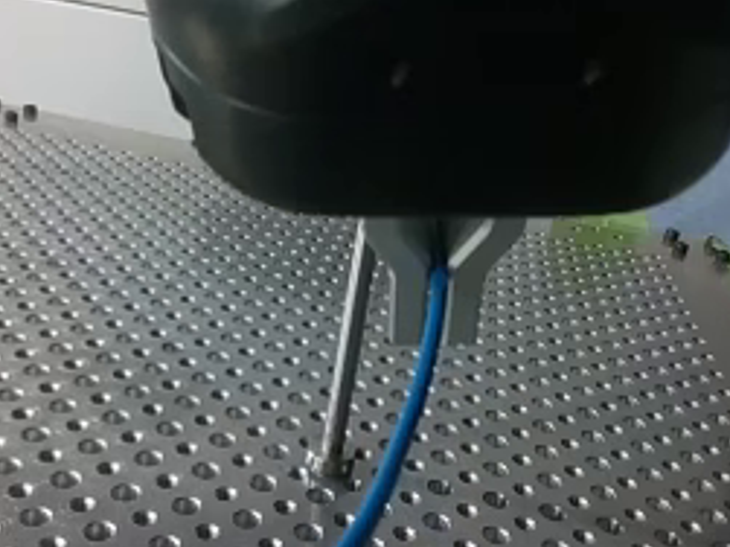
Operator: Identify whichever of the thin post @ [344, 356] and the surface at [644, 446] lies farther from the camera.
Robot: the surface at [644, 446]
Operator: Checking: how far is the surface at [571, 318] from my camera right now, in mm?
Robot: approximately 480 millimeters
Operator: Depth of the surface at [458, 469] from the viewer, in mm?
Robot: approximately 323 millimeters
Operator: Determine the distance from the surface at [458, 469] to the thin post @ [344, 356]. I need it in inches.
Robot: approximately 2.6 inches
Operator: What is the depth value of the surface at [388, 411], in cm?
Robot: approximately 35.5 centimeters
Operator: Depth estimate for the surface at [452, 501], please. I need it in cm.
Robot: approximately 30.4 centimeters
